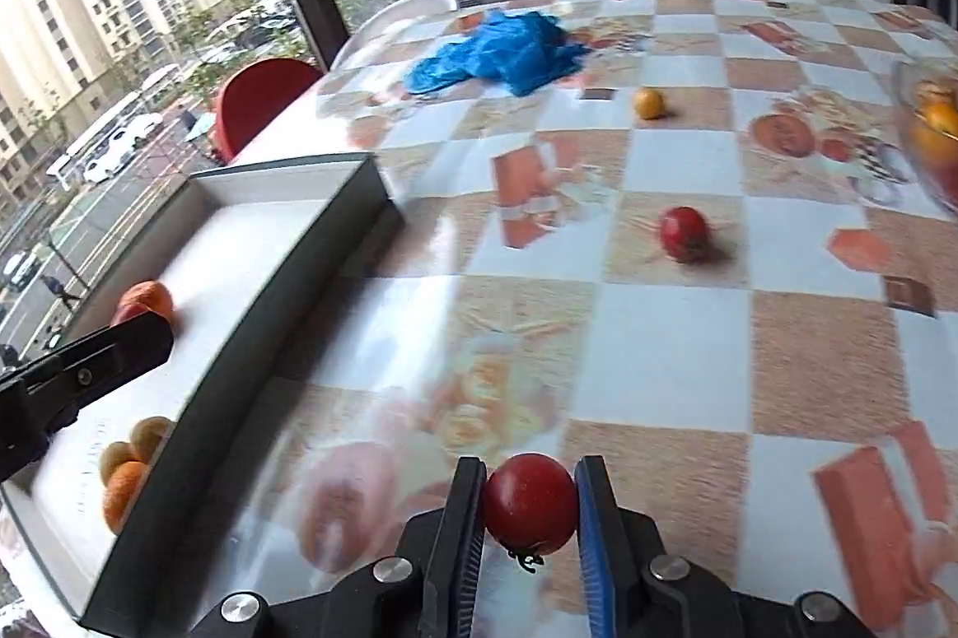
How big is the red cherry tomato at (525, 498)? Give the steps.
Physical span ≈ 2.3 cm
Edges: (496, 469), (567, 540)
Span in the image = √((567 - 496)² + (540 - 469)²) = 100 px
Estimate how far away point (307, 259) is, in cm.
23.6
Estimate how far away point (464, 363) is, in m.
0.20
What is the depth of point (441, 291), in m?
0.23
